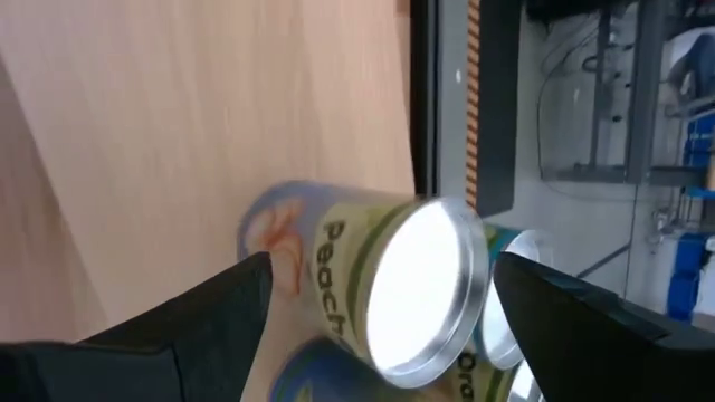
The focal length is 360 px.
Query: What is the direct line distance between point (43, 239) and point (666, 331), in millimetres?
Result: ~228 millimetres
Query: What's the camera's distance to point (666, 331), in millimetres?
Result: ~61 millimetres
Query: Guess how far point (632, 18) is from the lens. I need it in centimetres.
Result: ~216.5 centimetres
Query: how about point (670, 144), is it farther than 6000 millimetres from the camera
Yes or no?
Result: no
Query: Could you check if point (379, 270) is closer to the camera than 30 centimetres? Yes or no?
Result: yes
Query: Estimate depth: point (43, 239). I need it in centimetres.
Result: ~17.0 centimetres
